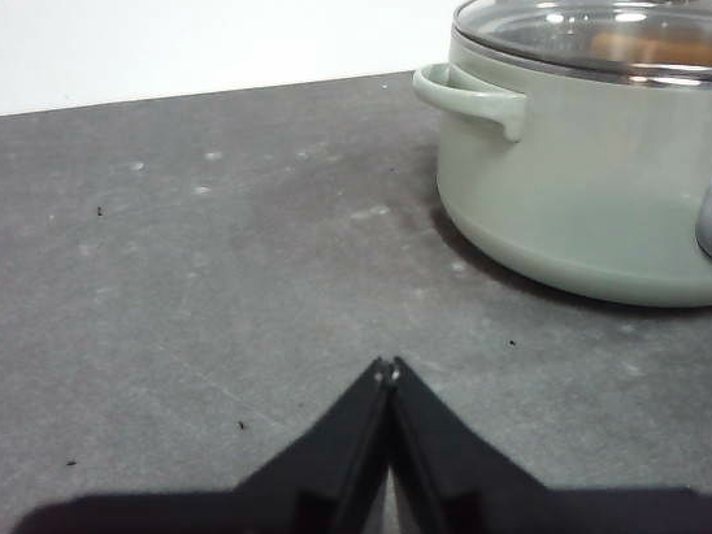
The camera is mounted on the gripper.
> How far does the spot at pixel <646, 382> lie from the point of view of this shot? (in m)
0.288 metres
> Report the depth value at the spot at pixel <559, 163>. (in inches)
11.5 inches
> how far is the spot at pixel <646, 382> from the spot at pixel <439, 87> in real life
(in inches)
7.1 inches
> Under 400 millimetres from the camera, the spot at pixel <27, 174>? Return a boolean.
false
